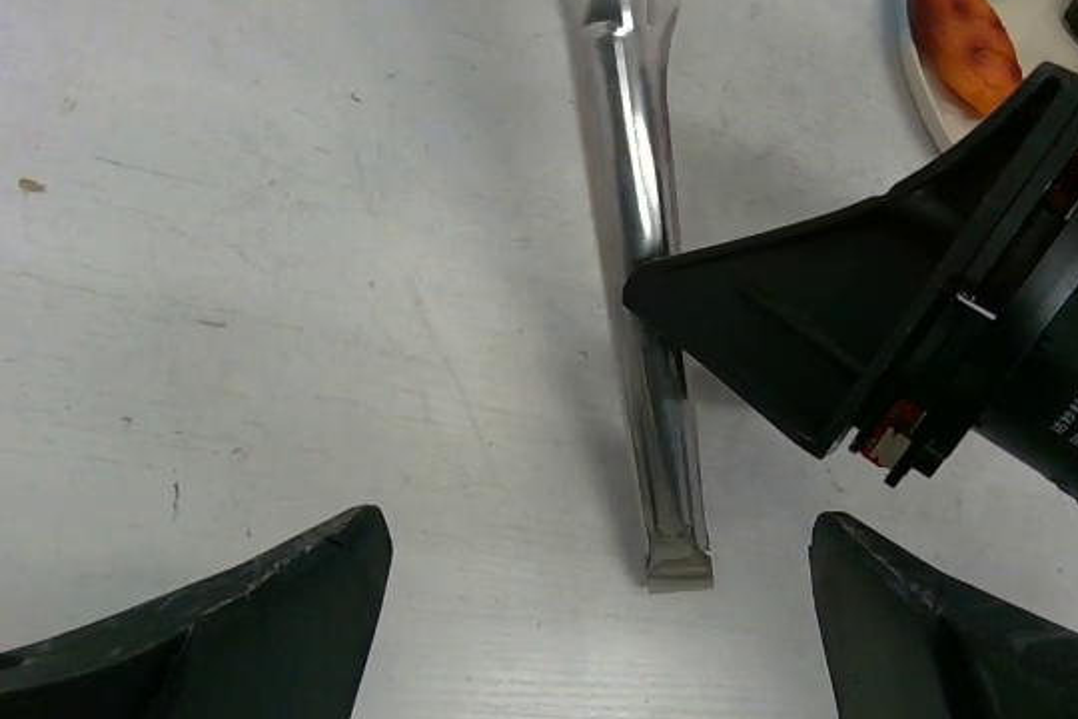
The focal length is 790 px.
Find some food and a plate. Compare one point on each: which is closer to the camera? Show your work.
Food: at (961, 36), depth: about 32.9 cm
Plate: at (1031, 10), depth: about 36.7 cm
Comparison: 32.9 < 36.7
Closer to the camera: food
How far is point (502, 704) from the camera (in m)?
0.281
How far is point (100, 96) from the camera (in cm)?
25.5
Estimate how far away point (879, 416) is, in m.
0.199
